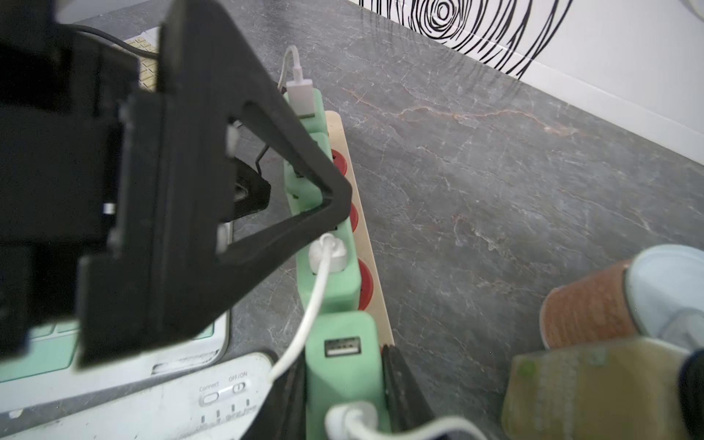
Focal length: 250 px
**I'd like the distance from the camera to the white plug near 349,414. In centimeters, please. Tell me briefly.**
Its depth is about 6.9 centimetres.

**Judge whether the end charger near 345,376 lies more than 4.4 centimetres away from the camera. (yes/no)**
Yes.

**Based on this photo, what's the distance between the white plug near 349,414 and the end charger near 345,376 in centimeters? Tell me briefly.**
About 1.1 centimetres, straight-line.

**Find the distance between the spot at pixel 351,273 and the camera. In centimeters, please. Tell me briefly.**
Close to 9.6 centimetres.

